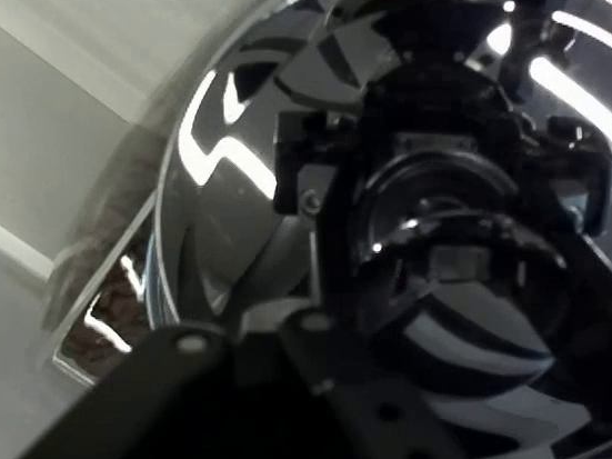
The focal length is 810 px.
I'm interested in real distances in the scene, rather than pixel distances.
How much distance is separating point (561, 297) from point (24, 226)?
31.0 cm

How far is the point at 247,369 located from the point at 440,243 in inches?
1.83

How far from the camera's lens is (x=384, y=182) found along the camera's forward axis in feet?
0.52

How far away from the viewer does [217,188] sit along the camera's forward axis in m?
0.17

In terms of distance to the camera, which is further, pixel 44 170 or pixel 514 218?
pixel 44 170

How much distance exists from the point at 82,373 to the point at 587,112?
185mm

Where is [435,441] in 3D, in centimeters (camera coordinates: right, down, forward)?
(1.5, 2.4, 9.2)

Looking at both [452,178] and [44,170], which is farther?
[44,170]

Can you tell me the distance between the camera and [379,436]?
3.65 inches

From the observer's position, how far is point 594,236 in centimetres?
17.1

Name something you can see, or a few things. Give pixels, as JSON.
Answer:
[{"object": "glass container", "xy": [107, 315]}]

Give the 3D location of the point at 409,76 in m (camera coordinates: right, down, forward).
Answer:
(0.021, -0.031, 0.161)

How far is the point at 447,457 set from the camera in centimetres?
8.9

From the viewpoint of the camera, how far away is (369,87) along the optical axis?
16.3cm

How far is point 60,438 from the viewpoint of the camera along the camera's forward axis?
0.10 m

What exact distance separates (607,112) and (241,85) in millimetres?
75

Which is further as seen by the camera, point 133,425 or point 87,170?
point 87,170

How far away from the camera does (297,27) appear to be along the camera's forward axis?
6.43 inches
